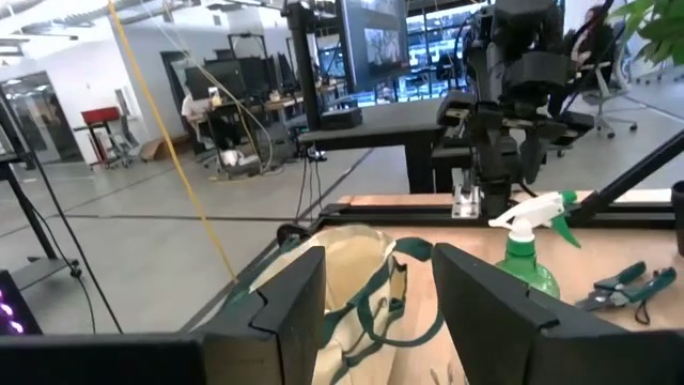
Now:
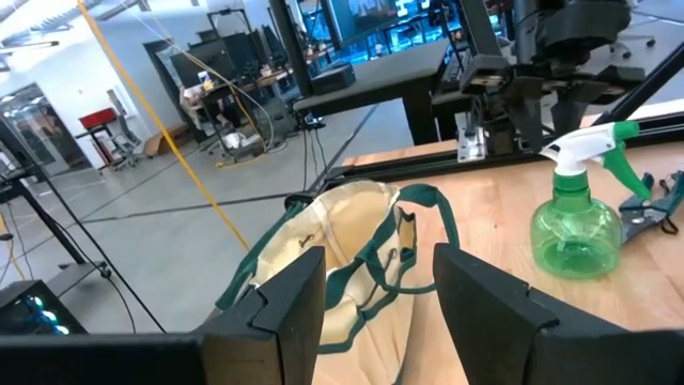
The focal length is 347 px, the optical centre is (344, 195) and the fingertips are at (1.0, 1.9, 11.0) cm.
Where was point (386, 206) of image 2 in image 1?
[381, 254]
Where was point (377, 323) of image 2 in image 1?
[360, 371]
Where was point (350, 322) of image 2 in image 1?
[334, 366]
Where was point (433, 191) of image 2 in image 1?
[427, 247]
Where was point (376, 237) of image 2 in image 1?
[369, 285]
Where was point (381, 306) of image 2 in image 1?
[365, 354]
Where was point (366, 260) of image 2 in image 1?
[357, 306]
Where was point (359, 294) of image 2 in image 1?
[346, 340]
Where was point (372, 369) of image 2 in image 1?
out of view
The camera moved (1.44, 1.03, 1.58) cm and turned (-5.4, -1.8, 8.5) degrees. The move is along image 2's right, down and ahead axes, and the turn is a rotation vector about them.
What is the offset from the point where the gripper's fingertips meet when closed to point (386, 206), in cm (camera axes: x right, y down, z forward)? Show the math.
Match in image 1: (381, 254)
Lens distortion: small, but the point shifts too little to triangulate reliably
Estimated depth: about 37.7 cm
Right of the camera = (x - centre x) * depth / focal length = (386 - 344) * 37.7 / 347 = 4.6 cm
Down from the camera = (y - centre y) * depth / focal length = (206 - 195) * 37.7 / 347 = 1.2 cm
From the fingertips = (right, down, depth) - fingertips = (4.6, 1.2, 37.7) - (1.0, 1.9, 11.0) = (3.6, -0.7, 26.7) cm
Would closing now pinch that exact spot? no
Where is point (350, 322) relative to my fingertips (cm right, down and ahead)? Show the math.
Match in image 1: (334, 366)
Lens distortion: small
With the camera's turn undone = (334, 366) rotated by (5.4, 1.8, -8.5) degrees = (367, 326)
Disparity in x = 367 - 350 = 17 px
Pixels from centre = 367 - 344 = 23 px
Depth = (focal length * move right - pixels from centre * move ahead) / disparity = (347 * 1.44 - 23 * 1.58) / 17 = (499.68 - 36.34) / 17 = 463.34 / 17 = 27.3 cm
Right of the camera = (x - centre x) * depth / focal length = (350 - 344) * 27.3 / 347 = 0.5 cm
Down from the camera = (y - centre y) * depth / focal length = (322 - 195) * 27.3 / 347 = 10.0 cm
From the fingertips = (right, down, depth) - fingertips = (0.5, 10.0, 27.3) - (1.0, 1.9, 11.0) = (-0.5, 8.1, 16.3) cm
Would closing now pinch that exact spot? no
